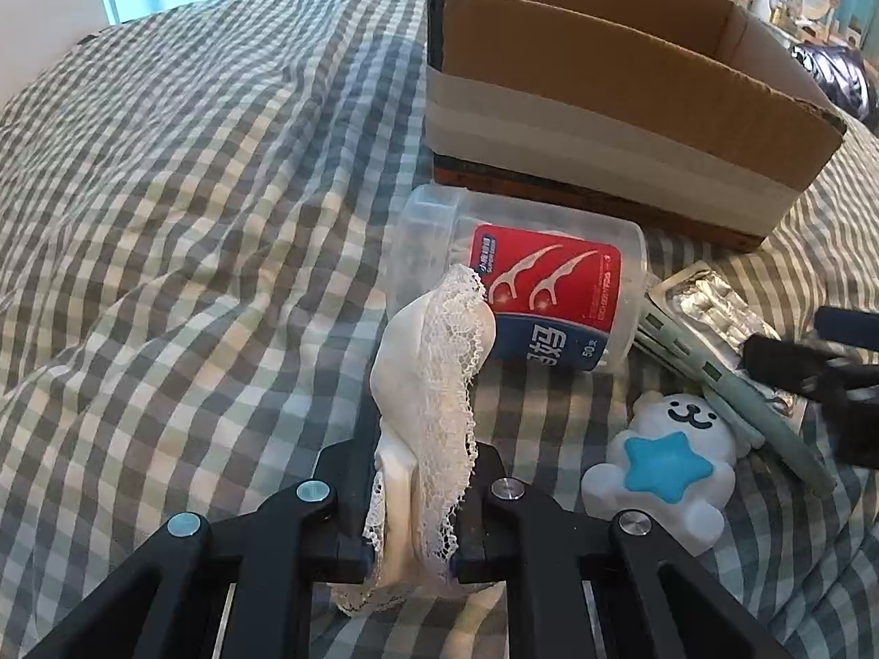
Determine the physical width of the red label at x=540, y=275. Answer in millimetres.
27 mm.

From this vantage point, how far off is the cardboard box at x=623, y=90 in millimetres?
139 mm.

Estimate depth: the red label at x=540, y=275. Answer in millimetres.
126 mm.

